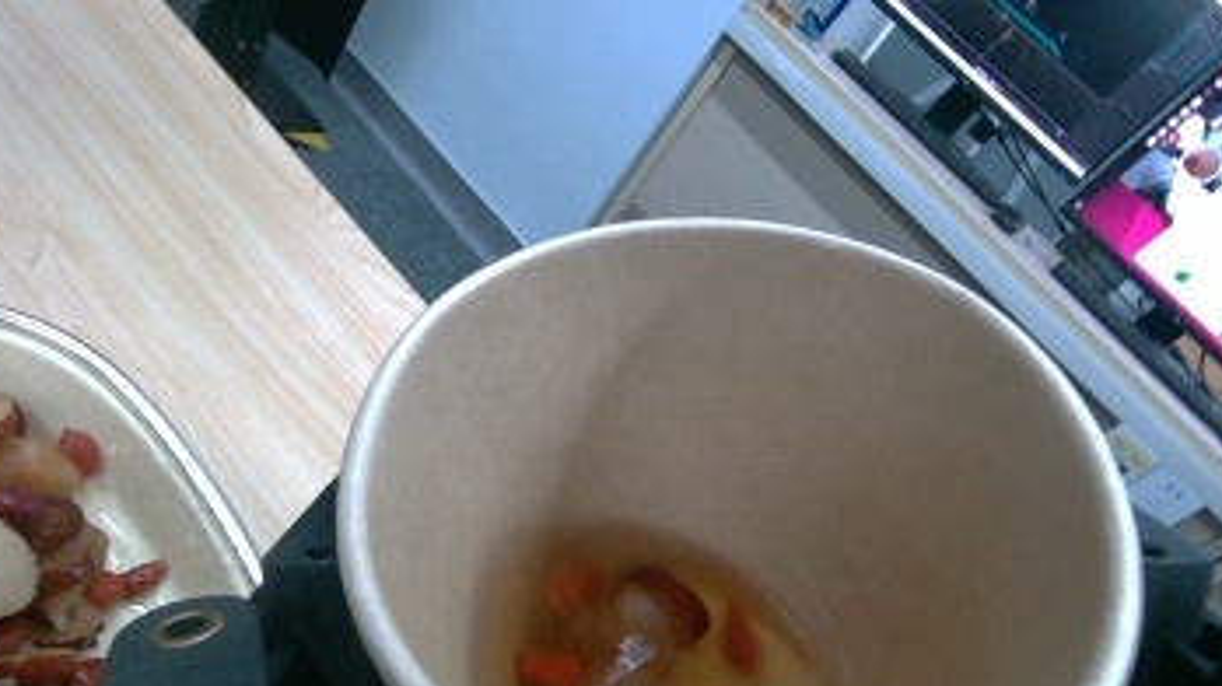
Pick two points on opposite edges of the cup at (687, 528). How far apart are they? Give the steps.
True span ≈ 7.1 cm
Opposite edges: (341, 528), (1136, 528)
Apparent span = 1136 - 341 = 795 px
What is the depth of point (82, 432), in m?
0.176
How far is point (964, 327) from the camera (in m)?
0.088
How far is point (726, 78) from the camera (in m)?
1.371
